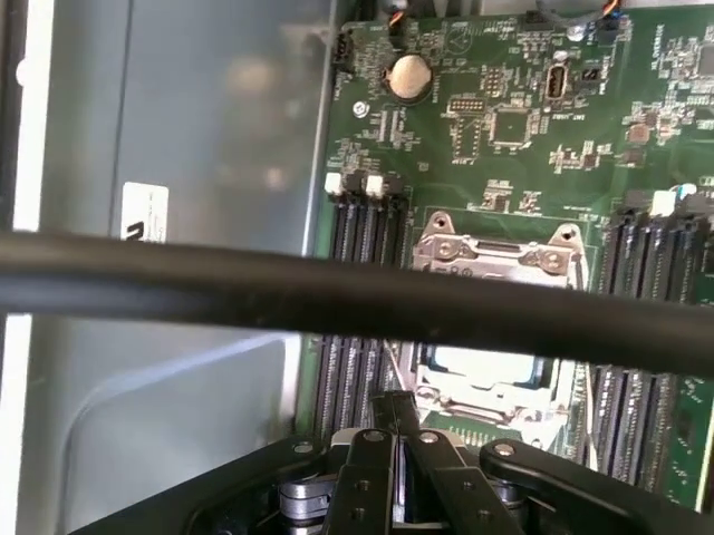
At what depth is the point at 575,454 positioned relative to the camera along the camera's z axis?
190 mm

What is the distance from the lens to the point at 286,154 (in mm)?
196

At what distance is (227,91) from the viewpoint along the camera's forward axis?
0.151 m

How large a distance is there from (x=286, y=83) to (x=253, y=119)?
3.1cm

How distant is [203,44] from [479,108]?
12.2 cm

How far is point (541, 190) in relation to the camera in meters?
0.193

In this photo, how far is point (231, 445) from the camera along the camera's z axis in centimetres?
19.0

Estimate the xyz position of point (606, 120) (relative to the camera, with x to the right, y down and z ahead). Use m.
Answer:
(0.105, -0.064, 0.185)

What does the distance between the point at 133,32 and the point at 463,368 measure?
0.172 m

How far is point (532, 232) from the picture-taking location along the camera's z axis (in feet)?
0.639

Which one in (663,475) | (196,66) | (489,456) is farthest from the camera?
(663,475)

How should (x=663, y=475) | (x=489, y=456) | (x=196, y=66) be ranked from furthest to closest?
(x=663, y=475) > (x=196, y=66) > (x=489, y=456)

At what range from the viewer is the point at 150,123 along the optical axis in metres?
0.121

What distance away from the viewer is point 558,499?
0.094 metres

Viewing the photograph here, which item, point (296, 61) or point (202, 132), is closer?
point (202, 132)

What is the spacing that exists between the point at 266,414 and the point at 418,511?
0.129m

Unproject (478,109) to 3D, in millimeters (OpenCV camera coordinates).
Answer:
(55, -75, 201)

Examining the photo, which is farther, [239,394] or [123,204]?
[239,394]

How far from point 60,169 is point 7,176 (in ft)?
0.042

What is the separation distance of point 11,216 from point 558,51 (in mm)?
194

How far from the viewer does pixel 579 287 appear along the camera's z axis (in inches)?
7.40

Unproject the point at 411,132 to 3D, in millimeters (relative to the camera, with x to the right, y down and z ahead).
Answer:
(25, -68, 211)

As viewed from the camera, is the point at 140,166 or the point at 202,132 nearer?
the point at 140,166
